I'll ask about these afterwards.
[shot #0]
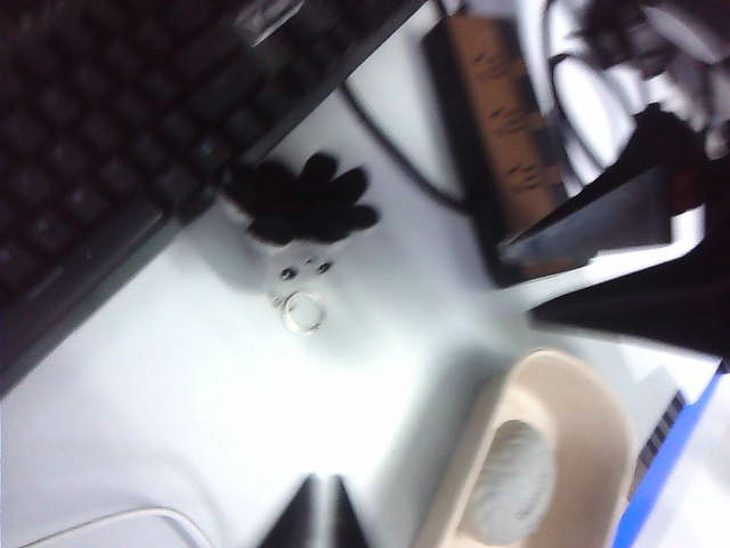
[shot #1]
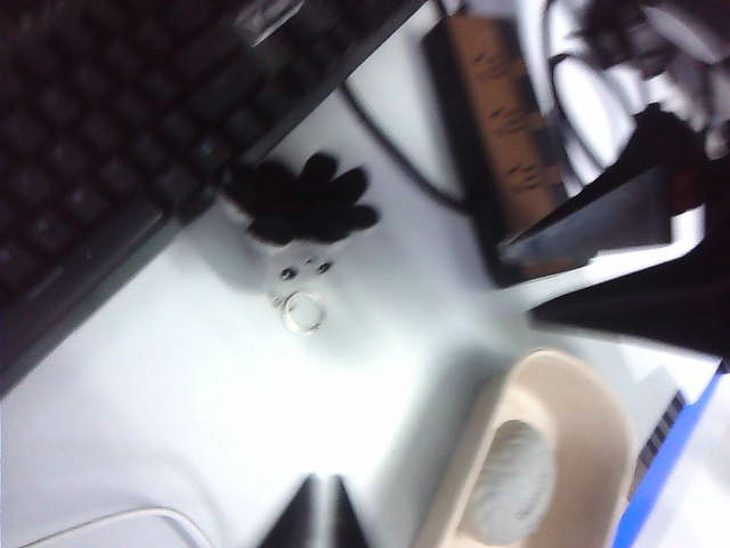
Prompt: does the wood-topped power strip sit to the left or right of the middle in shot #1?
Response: right

